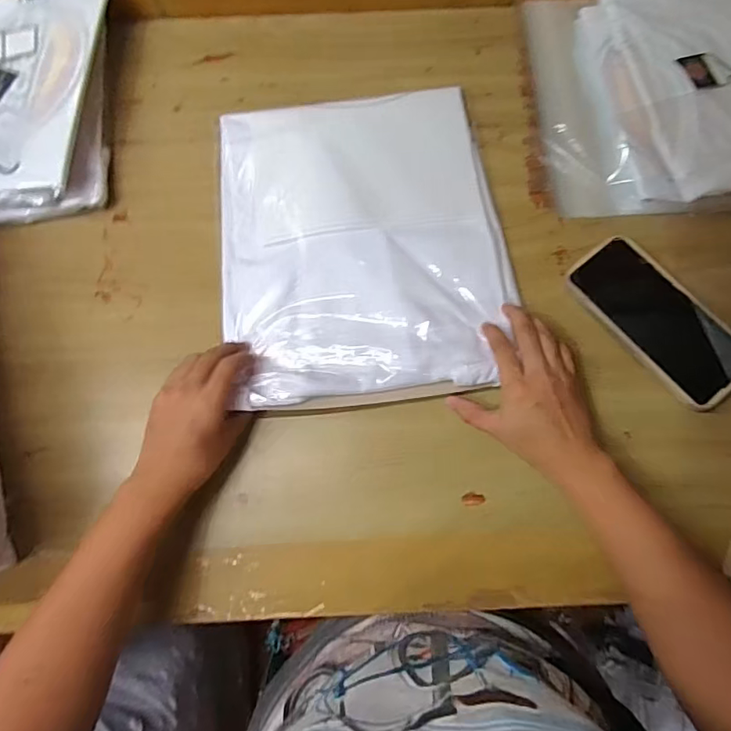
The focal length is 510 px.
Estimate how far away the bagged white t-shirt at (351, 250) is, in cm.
47.2
